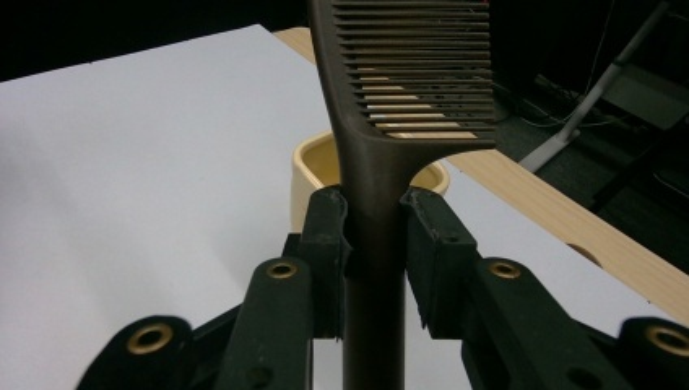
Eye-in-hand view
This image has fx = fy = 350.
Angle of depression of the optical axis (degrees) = 49 degrees
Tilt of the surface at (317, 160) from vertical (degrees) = 6 degrees
